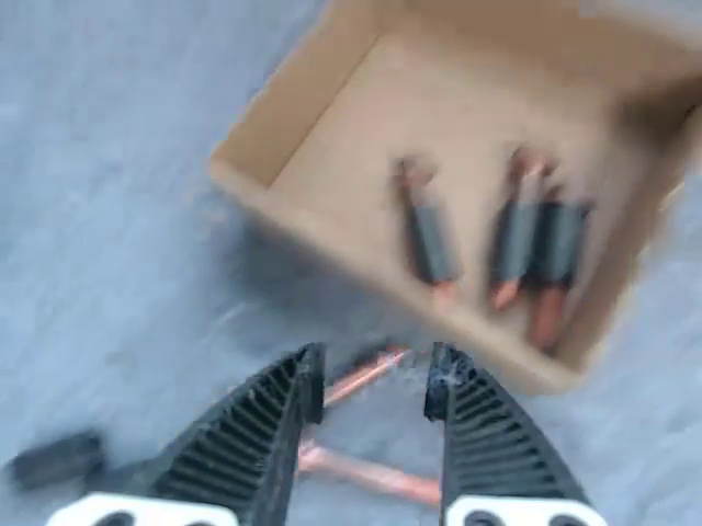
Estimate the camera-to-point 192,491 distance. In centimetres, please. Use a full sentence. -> In camera coordinates, point 192,491 has a depth of 7.9 cm.
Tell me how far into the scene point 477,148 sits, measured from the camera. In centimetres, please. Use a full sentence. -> Looking through the camera, point 477,148 is about 23.2 cm away.
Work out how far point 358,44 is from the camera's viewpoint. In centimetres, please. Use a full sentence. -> The depth of point 358,44 is 23.5 cm.
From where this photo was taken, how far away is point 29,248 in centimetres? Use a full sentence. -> The camera is separated from point 29,248 by 24.4 cm.
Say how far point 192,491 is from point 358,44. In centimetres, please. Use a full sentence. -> The 3D distance between point 192,491 and point 358,44 comes to 21.1 cm.
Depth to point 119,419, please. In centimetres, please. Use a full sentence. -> Point 119,419 has a depth from the camera of 21.7 cm.
